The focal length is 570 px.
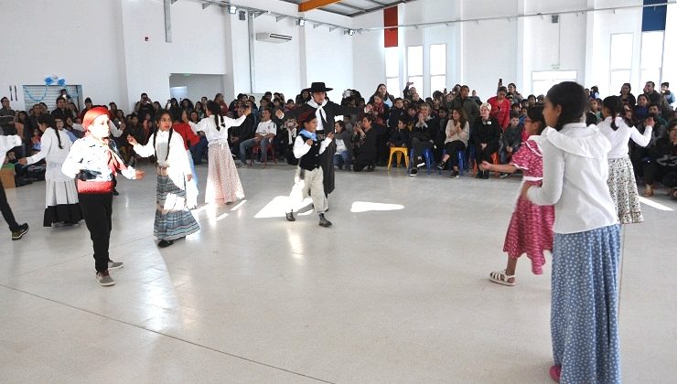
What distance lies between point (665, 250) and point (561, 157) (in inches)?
119

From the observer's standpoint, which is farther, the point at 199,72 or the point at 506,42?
the point at 506,42

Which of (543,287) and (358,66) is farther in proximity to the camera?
(358,66)

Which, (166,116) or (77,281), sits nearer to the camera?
(77,281)

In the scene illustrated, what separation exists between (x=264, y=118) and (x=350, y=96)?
1793 mm

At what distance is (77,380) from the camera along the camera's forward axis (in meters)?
2.83

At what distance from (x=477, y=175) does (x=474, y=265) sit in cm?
477

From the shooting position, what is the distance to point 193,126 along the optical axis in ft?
28.2

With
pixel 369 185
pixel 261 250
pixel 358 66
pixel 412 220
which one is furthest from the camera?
pixel 358 66

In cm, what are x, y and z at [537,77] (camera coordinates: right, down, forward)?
(594, -343, 1697)

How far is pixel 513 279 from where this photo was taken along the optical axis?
13.1ft

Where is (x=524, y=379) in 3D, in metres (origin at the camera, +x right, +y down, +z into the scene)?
(0.87, 0.88, 2.67)

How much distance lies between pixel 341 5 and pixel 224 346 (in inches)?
677

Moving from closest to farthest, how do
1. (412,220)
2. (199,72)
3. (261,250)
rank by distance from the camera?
1. (261,250)
2. (412,220)
3. (199,72)

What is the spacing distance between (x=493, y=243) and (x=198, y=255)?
262 centimetres

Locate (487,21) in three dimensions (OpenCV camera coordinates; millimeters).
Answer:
(4534, -5203, 17344)

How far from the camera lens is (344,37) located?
1997 cm

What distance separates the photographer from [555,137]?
229cm

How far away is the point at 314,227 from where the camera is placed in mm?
5938

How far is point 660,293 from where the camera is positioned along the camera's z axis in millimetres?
3707

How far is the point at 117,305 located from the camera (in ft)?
12.6

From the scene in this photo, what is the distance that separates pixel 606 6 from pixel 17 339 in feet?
53.9

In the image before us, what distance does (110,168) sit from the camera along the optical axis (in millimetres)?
4207
